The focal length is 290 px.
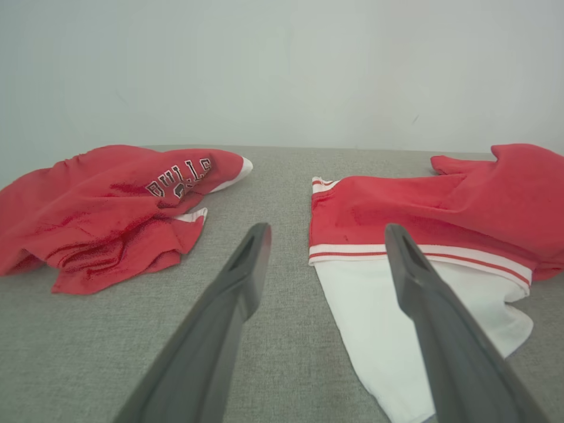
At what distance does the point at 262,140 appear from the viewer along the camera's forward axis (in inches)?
23.97

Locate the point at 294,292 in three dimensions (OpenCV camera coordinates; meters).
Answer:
(0.009, 0.058, 0.208)

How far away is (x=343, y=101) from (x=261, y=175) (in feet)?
1.034

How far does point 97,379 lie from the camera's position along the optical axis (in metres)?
0.176

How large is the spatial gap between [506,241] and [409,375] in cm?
11.4

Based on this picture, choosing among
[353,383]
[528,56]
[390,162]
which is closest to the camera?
[353,383]

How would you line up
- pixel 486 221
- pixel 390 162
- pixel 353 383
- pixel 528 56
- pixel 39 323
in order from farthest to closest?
pixel 528 56, pixel 390 162, pixel 39 323, pixel 486 221, pixel 353 383

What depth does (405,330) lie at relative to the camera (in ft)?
0.582

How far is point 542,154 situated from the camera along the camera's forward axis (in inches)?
7.75

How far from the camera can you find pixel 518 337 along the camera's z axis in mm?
167

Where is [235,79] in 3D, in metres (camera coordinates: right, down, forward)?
(-0.087, -0.247, 0.543)

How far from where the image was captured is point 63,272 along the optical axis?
8.88 inches

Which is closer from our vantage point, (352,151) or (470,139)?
(352,151)

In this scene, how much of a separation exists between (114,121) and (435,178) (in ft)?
1.980

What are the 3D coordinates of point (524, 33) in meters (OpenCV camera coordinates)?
(0.458, -0.339, 0.472)

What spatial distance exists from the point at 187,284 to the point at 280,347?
0.276 ft

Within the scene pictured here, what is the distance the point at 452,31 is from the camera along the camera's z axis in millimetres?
478

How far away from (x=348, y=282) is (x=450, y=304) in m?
0.142

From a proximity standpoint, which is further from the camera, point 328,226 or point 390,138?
point 390,138

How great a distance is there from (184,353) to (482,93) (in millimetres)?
697

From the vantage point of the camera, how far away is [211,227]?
267 millimetres

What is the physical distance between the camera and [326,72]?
0.528m
